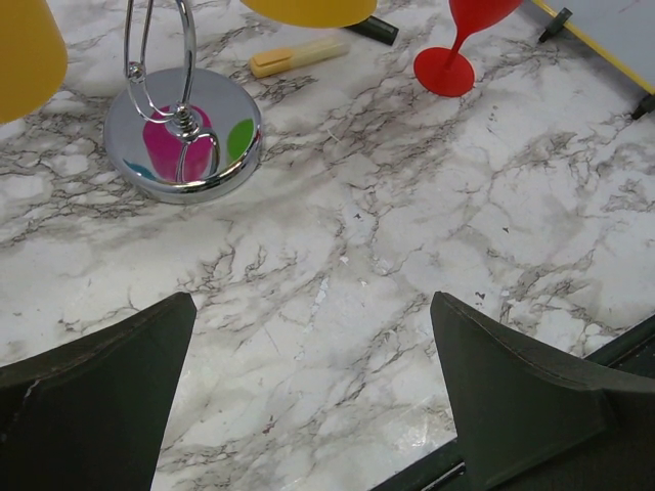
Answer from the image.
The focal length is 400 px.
estimated 3D distance, the surface at <306, 428> to the surface at <178, 248> (meters): 0.19
closest to lens, the surface at <143, 323> or the surface at <305, 330>: surface at <143, 323>
farther target (the surface at <23, 60>, the surface at <306, 428>): surface at <306, 428>
